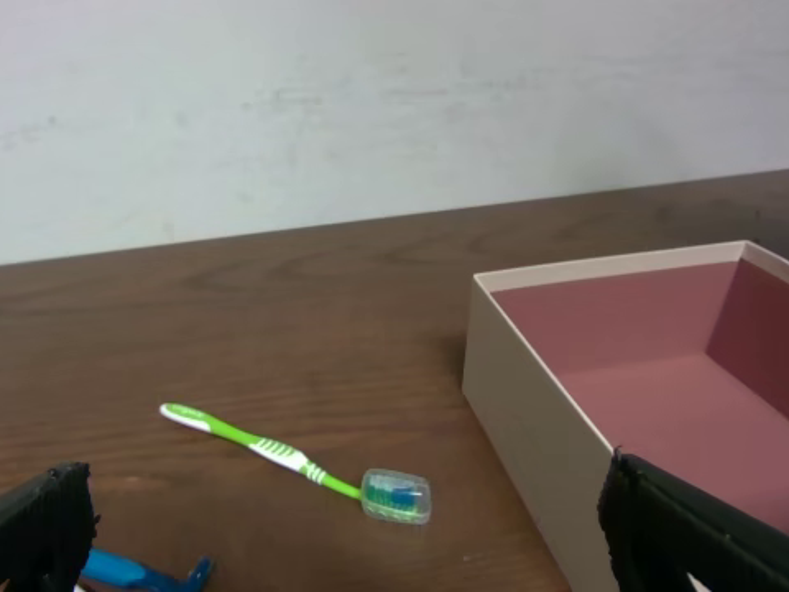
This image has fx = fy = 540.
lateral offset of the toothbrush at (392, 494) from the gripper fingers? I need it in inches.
Around 1.2 in to the right.
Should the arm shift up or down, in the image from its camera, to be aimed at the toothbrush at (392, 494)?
Nudge it down.
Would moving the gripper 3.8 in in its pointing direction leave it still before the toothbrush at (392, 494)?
yes
